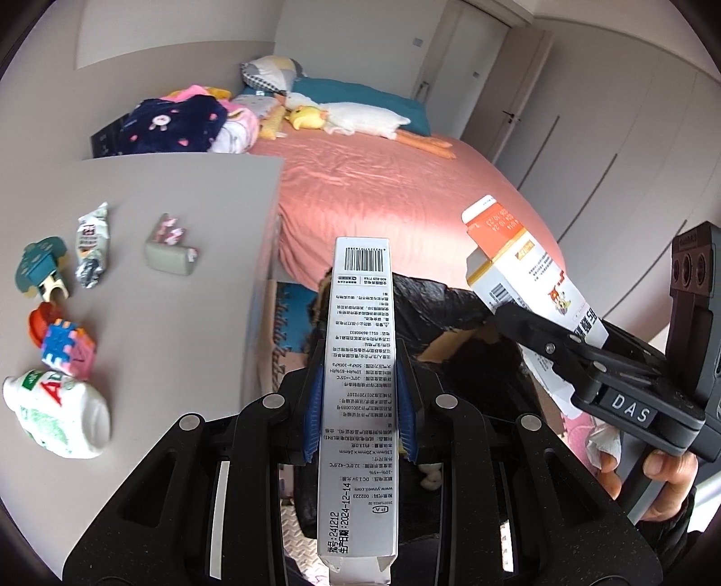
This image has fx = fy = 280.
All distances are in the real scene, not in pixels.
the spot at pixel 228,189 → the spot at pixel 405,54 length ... 117.0 inches
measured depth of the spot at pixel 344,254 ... 5.0 inches
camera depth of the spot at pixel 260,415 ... 2.8 inches
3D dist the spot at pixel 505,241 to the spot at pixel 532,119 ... 112.8 inches
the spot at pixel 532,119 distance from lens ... 76.3 inches
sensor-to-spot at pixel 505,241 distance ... 5.5 inches
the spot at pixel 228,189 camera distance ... 13.6 inches
